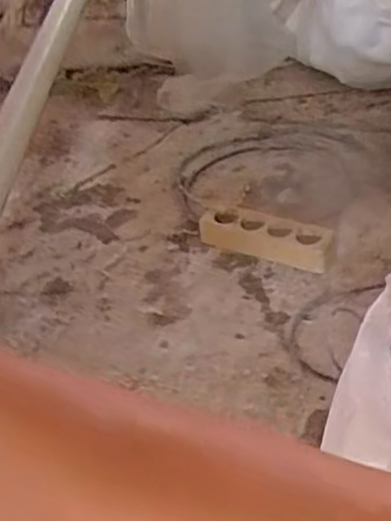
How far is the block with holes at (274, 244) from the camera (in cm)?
97.9
